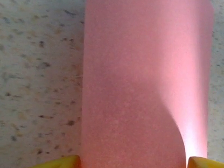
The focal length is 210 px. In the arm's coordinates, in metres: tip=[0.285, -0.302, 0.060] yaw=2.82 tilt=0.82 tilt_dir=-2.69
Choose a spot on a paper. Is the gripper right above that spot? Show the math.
Paper: at (141, 91)
Going straight down, the gripper lands at: (133, 167)
Offset right in the picture ~ -0.006 m (as if seen from straight overhead; perspective puts the point's pixel right of the landing spot)
Offset up in the picture ~ 0.033 m
Picture right, in the arm's axes = (cos(yaw), sin(yaw)) = (cos(2.82), sin(2.82)) = (-0.949, 0.316)
Picture up, in the arm's axes = (-sin(yaw), cos(yaw)) = (-0.316, -0.949)
Move = offset right * picture right + offset up * picture up = -0.006 * (-0.949, 0.316) + 0.033 * (-0.316, -0.949) = (-0.005, -0.033) m
New position = tip + move = (0.285, -0.302) + (-0.005, -0.033) = (0.280, -0.335) m
Distance to move = sqrt((-0.005)**2 + (-0.033)**2) = 0.033 m
Lined up (within 0.02 m)? 0.033 >= 0.02, so no
